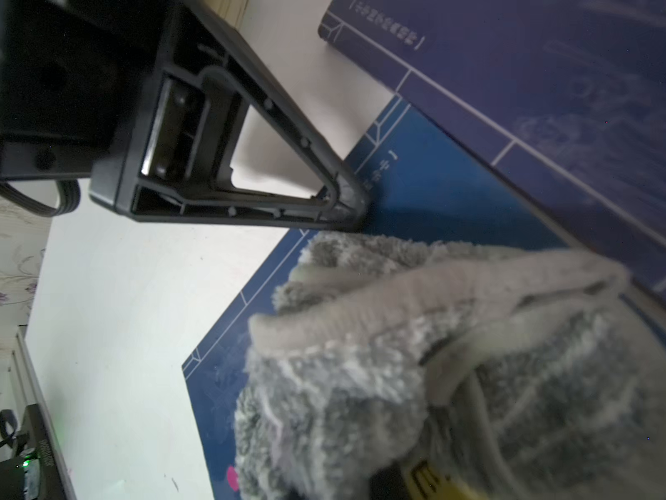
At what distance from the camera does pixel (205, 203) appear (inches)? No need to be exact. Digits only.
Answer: 4
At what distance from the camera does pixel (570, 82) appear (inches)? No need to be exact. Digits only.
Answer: 3
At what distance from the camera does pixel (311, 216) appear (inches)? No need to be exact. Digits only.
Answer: 4
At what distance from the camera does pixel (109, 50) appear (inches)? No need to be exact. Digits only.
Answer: 4
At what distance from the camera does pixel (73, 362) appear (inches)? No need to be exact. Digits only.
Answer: 13
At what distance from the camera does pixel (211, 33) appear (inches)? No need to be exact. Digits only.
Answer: 4
